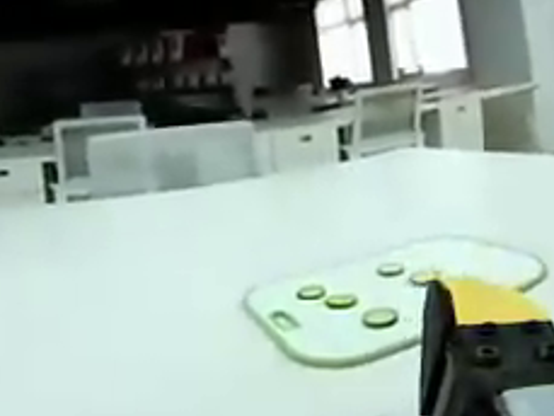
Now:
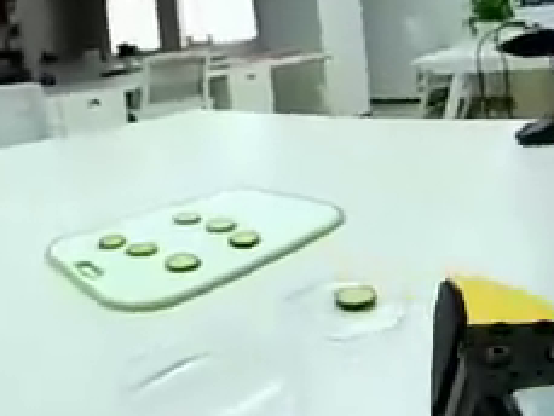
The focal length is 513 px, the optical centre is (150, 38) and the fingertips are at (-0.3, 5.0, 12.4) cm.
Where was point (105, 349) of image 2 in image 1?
[290, 405]
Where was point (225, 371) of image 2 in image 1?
out of view
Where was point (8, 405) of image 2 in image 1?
out of view
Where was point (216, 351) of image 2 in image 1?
[405, 415]
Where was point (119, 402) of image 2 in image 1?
out of view
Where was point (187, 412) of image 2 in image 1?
out of view
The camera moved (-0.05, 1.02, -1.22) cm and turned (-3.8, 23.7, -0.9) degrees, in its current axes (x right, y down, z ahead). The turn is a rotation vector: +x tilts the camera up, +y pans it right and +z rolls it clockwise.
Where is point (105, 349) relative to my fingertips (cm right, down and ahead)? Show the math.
Match in image 1: (290, 405)
Lens distortion: too large to triangulate
Estimated depth ≈ 30.8 cm
Right of the camera ≈ -3.1 cm
Down from the camera ≈ 21.6 cm
From the fingertips = (right, down, depth) - fingertips = (-3.1, 21.6, 30.8) - (-0.3, 5.0, 12.4) = (-2.8, 16.6, 18.4) cm
Would the fingertips close on that exact spot? no
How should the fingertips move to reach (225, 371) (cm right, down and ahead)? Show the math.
Match in image 1: out of view, so can't triangulate
Estimated depth ≈ 26.7 cm
Right of the camera ≈ 4.7 cm
Down from the camera ≈ 20.7 cm
From the fingertips = (right, down, depth) - fingertips = (4.7, 20.7, 26.7) - (-0.3, 5.0, 12.4) = (5.0, 15.7, 14.3) cm
Would the fingertips close on that exact spot? no
